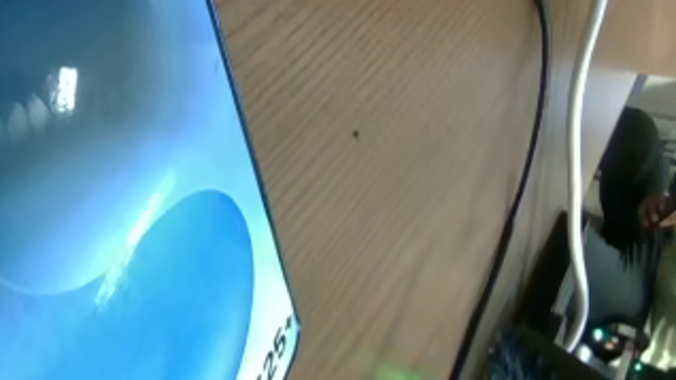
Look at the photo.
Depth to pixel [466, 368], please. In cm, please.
41.6 centimetres.
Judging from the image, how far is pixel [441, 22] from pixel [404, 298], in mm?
111 millimetres.
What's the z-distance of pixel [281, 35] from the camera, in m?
0.153 metres.
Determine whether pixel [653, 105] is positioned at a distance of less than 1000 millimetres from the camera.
No.
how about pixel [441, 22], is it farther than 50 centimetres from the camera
No.
